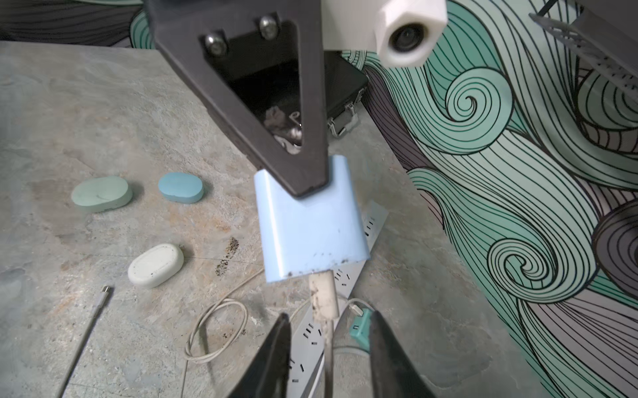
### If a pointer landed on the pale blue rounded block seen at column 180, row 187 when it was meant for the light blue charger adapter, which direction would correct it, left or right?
right

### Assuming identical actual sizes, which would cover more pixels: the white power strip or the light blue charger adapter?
the light blue charger adapter

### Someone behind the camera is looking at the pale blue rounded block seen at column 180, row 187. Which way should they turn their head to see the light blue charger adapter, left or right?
right

